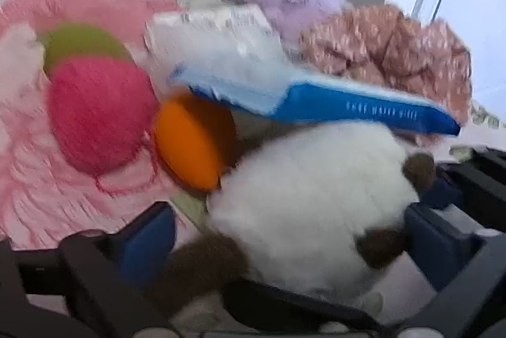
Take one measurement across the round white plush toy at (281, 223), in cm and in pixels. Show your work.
Real size ≈ 6.3 cm
Endpoints: (221, 183), (372, 286)
Size in pixels = √((372 - 221)² + (286 - 183)²) = 183 px
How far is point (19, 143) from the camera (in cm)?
20.8
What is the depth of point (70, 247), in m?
0.083
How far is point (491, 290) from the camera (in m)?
0.070
